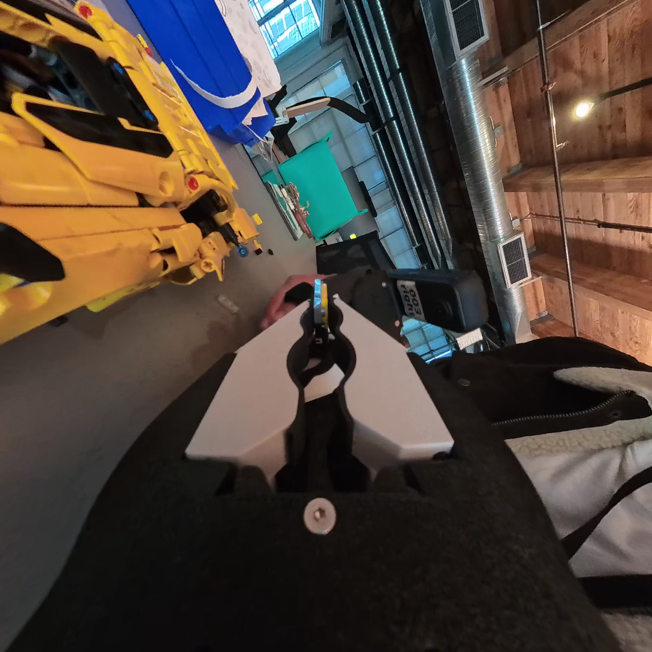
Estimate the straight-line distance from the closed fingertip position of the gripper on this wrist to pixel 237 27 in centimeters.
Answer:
59.5

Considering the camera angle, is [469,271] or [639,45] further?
[639,45]

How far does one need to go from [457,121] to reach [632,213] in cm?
193.8

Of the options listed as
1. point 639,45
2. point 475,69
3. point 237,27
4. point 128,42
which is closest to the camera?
point 128,42

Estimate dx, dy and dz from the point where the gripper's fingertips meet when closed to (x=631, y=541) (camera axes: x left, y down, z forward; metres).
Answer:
(-0.227, 0.175, 0.051)

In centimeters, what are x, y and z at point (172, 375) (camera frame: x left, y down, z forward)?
(8.2, 2.6, 14.6)

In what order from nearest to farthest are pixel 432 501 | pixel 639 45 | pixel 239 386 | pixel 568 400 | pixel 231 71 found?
pixel 432 501
pixel 239 386
pixel 568 400
pixel 231 71
pixel 639 45

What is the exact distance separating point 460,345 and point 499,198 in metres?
1.94

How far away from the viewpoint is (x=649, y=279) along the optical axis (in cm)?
269.8

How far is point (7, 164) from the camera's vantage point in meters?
0.06

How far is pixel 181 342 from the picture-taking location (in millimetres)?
164

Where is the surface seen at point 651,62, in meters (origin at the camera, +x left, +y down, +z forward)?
(-2.376, -1.920, 1.997)

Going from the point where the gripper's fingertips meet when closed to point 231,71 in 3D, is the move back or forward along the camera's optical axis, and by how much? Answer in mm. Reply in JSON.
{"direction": "forward", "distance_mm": 233}

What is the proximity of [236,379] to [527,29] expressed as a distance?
439.6 cm

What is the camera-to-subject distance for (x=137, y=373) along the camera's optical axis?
127mm

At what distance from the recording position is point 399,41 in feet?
13.85

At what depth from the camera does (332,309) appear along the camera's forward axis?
4.94 inches

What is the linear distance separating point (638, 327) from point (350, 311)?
4333 mm

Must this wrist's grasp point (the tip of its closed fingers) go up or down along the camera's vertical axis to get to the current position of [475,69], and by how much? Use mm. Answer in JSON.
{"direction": "up", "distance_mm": 2524}

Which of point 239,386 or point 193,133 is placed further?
point 193,133

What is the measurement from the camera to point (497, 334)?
4.91 m

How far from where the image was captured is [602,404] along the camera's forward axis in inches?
9.91

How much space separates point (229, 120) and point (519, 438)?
561mm

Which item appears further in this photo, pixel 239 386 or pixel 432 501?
pixel 239 386

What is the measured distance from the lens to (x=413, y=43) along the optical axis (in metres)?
4.01

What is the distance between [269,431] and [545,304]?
555.0cm

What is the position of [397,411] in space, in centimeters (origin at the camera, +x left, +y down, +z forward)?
(-2.0, 2.3, 7.4)
